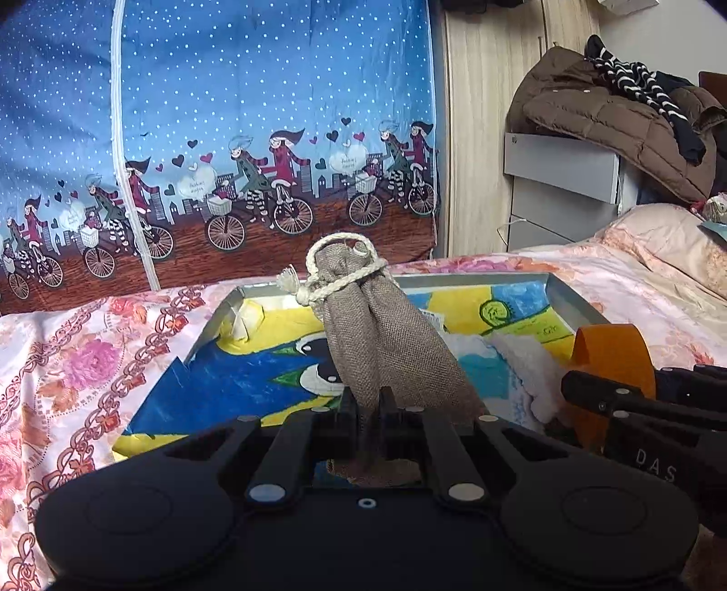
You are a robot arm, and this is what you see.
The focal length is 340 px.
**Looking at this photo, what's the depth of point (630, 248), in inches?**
20.8 in

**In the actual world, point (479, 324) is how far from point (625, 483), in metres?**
0.298 m

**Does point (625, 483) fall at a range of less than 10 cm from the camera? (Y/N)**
Y

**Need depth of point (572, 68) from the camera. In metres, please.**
0.717 m

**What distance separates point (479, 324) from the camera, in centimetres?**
34.0 cm

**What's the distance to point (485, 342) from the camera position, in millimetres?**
280 mm

